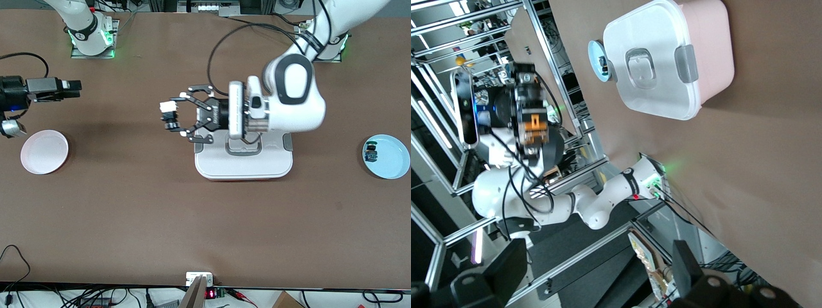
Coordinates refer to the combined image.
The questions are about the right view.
Horizontally, the switch at (534, 125) is offset from the gripper to the left.
To face the switch at (534, 125) head-on, the arm should shift in its camera frame up.
